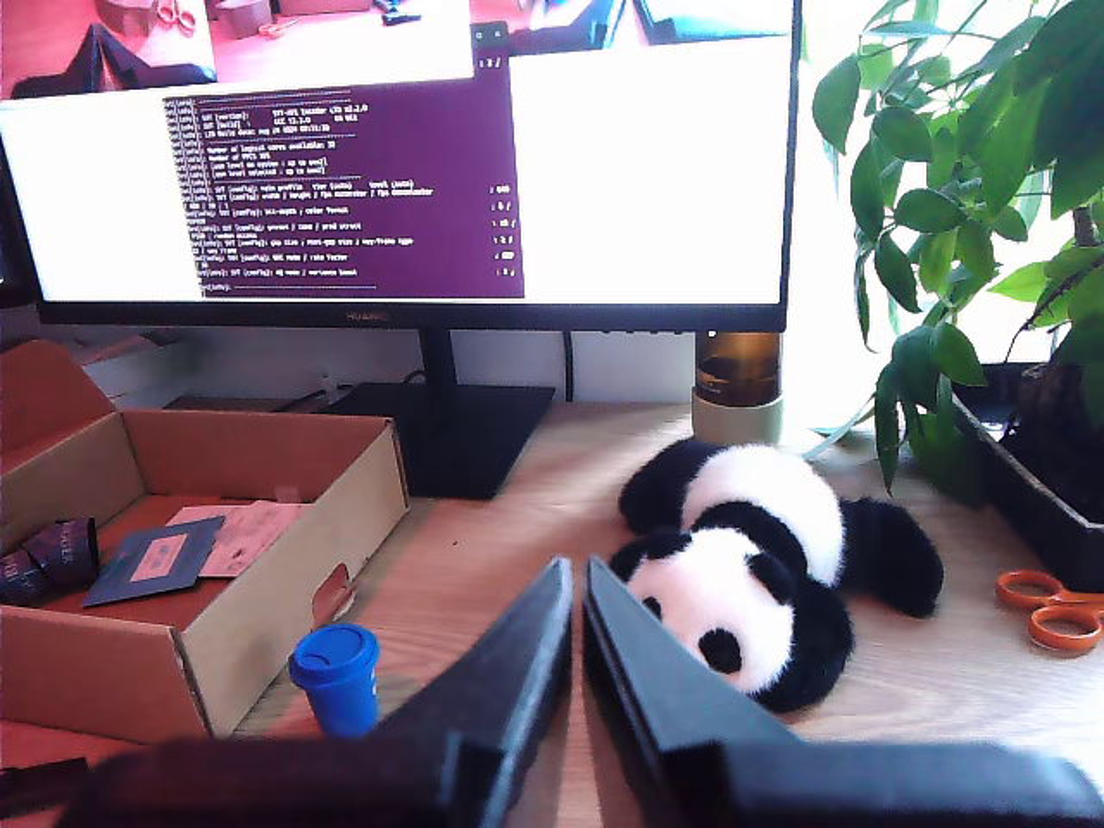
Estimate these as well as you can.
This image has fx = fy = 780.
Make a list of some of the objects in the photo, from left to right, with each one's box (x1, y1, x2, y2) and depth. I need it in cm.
- cardboard box: [0, 342, 409, 742]; 32.3 cm
- black computer monitor: [0, 0, 800, 497]; 47.9 cm
- black rolled pouch: [0, 519, 100, 607]; 44.4 cm
- pink paper card: [169, 500, 307, 578]; 49.9 cm
- blue cup: [290, 624, 380, 738]; 32.8 cm
- panda plush toy: [611, 438, 944, 712]; 34.5 cm
- orange scissors: [995, 569, 1104, 652]; 39.8 cm

